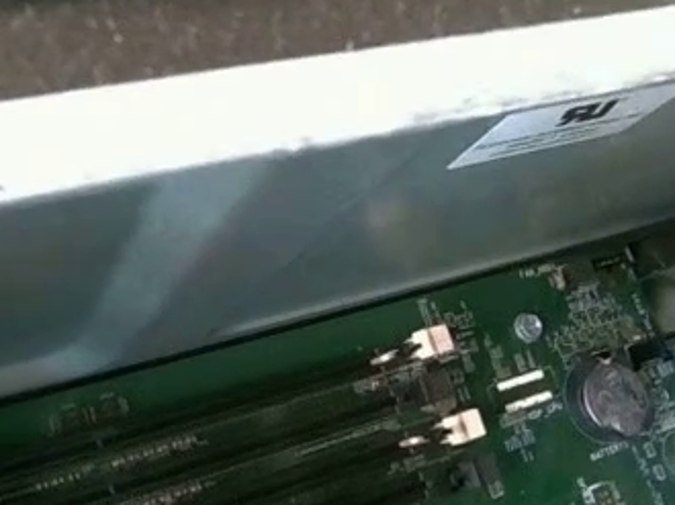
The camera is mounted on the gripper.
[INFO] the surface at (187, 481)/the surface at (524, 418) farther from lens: surface at (524, 418)
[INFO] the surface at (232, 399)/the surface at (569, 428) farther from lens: surface at (569, 428)
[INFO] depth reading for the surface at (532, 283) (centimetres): 23.4
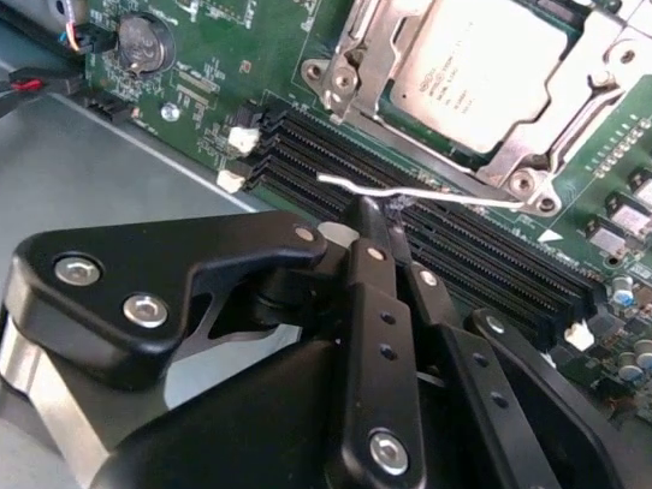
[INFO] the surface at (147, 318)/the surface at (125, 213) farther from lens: surface at (125, 213)
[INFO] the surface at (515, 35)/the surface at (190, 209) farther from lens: surface at (190, 209)
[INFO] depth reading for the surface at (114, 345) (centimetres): 6.7
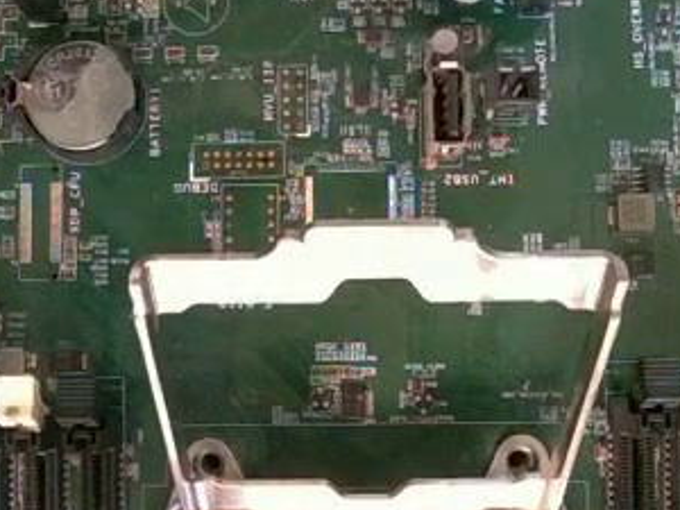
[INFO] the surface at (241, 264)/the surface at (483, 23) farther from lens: surface at (483, 23)
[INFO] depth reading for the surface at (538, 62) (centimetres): 16.9
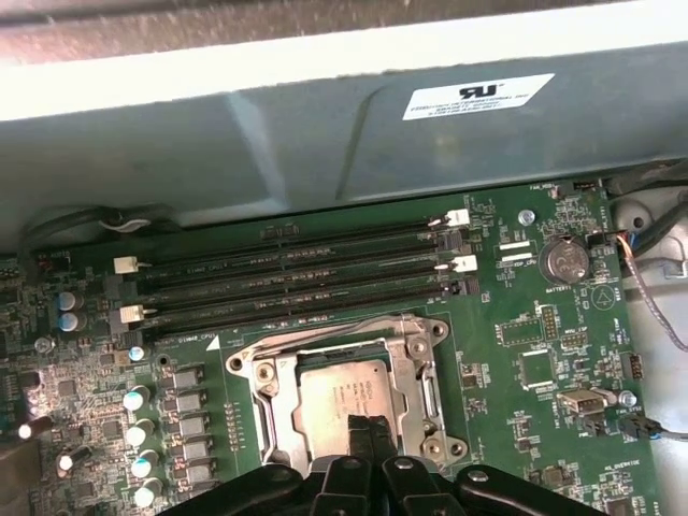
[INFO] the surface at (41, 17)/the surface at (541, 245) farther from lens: surface at (541, 245)
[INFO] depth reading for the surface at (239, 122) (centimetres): 9.6
